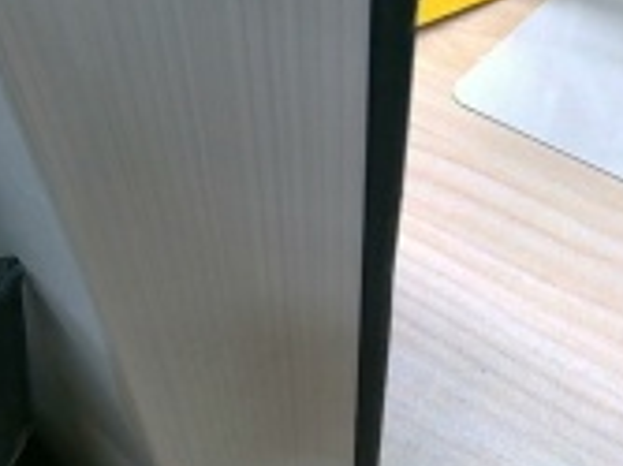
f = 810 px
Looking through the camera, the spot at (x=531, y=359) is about 23.7 cm away.
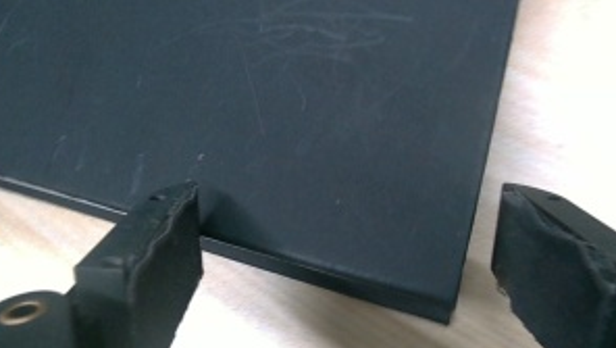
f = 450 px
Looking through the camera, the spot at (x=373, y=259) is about 9.4 cm away.
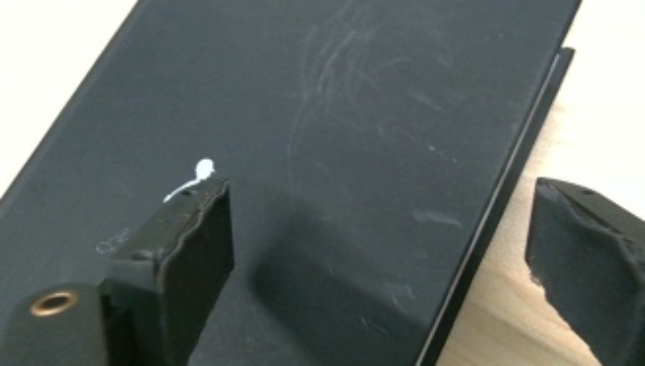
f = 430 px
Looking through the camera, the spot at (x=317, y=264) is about 10.0 cm away.
